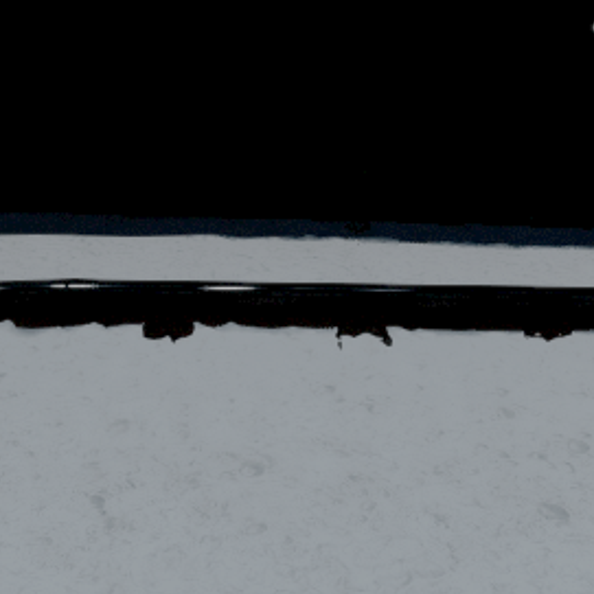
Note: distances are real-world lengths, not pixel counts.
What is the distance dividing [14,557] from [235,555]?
2.00 feet

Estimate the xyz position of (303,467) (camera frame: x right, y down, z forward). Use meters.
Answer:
(0.02, 0.59, 2.36)

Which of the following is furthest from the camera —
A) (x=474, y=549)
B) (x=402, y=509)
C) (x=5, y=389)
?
(x=5, y=389)

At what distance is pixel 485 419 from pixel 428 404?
0.75 ft

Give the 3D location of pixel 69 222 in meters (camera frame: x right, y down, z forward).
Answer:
(-1.57, -0.50, 4.83)

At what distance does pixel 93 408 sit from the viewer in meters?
2.55

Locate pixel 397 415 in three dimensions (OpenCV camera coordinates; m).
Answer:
(0.39, 0.46, 2.69)

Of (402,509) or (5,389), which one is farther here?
(5,389)

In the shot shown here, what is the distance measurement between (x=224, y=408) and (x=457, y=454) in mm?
868

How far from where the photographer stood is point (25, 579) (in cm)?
183

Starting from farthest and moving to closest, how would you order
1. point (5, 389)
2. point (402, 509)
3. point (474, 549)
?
point (5, 389), point (402, 509), point (474, 549)

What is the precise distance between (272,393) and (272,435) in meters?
0.24

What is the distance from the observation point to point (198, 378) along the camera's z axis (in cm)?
281

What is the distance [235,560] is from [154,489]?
1.23 feet

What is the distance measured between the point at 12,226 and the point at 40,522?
3124mm

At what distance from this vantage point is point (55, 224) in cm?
478

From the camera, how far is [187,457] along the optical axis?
7.75 feet

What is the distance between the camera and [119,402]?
261 cm

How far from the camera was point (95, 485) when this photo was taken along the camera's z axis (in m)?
2.18

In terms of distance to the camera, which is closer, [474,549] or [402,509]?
[474,549]

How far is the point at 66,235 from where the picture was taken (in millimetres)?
4426

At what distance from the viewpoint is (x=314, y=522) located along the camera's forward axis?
2.14m
